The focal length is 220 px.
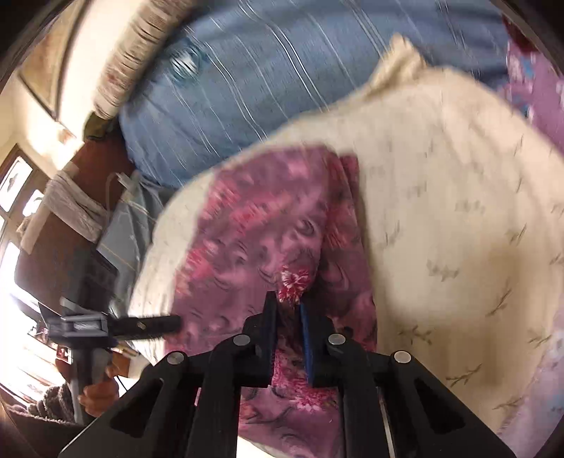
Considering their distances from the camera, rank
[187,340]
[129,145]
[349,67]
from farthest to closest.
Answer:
[129,145] > [349,67] > [187,340]

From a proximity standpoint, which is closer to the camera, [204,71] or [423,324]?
[423,324]

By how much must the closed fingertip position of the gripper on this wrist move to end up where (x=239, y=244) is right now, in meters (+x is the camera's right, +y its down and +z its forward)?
(-0.040, -0.032, 0.055)

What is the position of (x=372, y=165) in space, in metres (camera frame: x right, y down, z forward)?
(0.091, -0.078, 0.204)

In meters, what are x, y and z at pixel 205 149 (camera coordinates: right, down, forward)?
(-0.215, -0.244, 0.520)

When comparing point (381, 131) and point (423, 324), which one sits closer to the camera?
point (423, 324)

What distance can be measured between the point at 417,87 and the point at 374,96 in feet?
0.256

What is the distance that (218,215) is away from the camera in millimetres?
228

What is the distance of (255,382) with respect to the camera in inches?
2.58

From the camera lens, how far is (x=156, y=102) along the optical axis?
465mm

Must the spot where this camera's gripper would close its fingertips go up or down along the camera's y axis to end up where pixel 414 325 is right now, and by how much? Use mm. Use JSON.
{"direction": "down", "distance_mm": 20}

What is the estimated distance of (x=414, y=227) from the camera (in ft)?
0.482

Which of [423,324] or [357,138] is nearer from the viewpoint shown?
[423,324]

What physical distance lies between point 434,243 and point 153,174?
81.3cm

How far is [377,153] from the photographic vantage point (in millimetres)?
207

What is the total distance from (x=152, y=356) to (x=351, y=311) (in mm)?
304

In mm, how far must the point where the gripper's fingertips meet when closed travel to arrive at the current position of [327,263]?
38

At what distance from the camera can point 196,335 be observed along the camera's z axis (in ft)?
0.505

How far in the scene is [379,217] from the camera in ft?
0.561

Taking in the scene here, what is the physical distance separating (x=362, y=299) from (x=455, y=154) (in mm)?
163

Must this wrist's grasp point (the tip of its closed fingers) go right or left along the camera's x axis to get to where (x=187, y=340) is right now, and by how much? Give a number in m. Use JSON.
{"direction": "left", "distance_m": 0.083}

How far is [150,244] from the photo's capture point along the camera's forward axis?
0.574 metres

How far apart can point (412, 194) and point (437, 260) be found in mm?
64

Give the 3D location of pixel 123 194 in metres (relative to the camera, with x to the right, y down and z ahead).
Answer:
(-0.652, -0.183, 0.682)

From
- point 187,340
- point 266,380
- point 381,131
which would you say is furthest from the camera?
point 381,131

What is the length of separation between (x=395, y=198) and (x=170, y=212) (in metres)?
0.575

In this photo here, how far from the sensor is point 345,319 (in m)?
0.126
